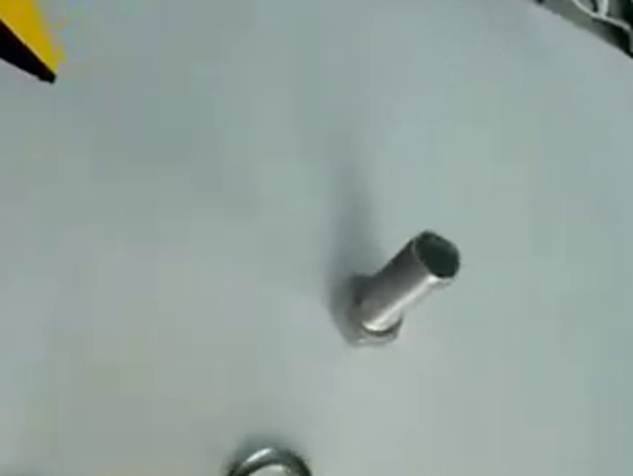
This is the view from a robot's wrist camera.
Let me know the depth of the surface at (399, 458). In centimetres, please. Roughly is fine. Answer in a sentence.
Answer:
The surface at (399, 458) lies at roughly 17cm from the camera.
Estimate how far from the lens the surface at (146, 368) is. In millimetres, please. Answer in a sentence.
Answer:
In this image, the depth of the surface at (146, 368) is roughly 160mm.
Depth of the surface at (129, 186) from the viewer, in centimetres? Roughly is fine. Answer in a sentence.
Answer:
The z-distance from the camera to the surface at (129, 186) is 20cm.
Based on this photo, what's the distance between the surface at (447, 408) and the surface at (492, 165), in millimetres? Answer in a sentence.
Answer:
The distance from the surface at (447, 408) to the surface at (492, 165) is 155mm.
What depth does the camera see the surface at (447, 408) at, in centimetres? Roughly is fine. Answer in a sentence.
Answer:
The camera sees the surface at (447, 408) at a depth of 19cm.
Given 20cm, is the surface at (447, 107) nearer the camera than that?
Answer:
no
